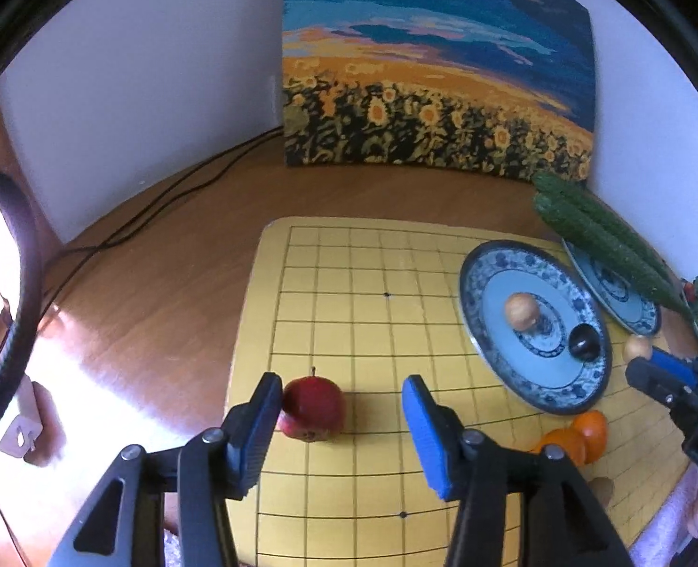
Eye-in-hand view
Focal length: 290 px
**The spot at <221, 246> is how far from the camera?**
The distance from the camera to the spot at <221, 246> comes out to 8.6 inches.

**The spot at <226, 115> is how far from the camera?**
The distance from the camera to the spot at <226, 115> comes out to 11.7 inches.

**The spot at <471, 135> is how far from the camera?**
The distance from the camera to the spot at <471, 135> comes out to 12.1 inches.

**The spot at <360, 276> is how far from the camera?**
The distance from the camera to the spot at <360, 276> comes out to 7.9 inches.

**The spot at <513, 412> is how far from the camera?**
The distance from the camera to the spot at <513, 412> comes out to 5.5 inches.

